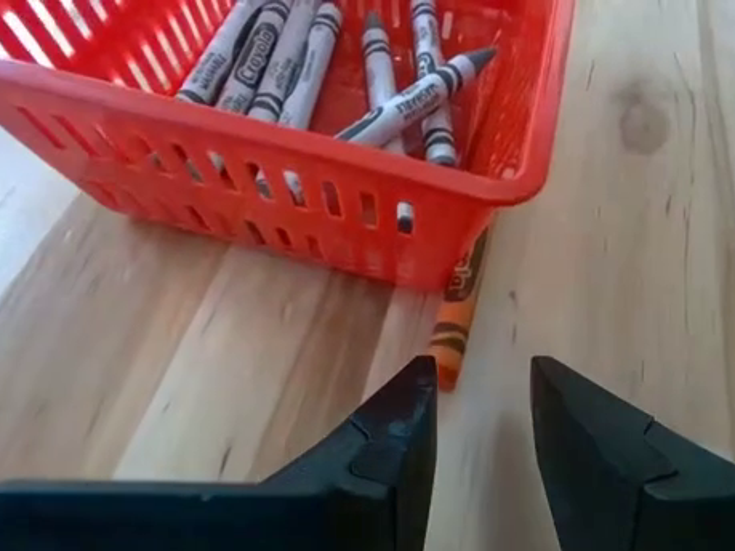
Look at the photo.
The arm's lateral step to align the jaws with the red basket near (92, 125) is 7.2 cm to the left.
In the gripper's forward direction, the gap from the tips to the orange crayon measures 1.4 cm.
Centering the claw on the orange crayon means moving it 0.9 cm to the left and 0.2 cm up.
The distance from the camera to the red basket is 9.0 cm.
In the camera picture, the vertical way to aim at the red basket is up.
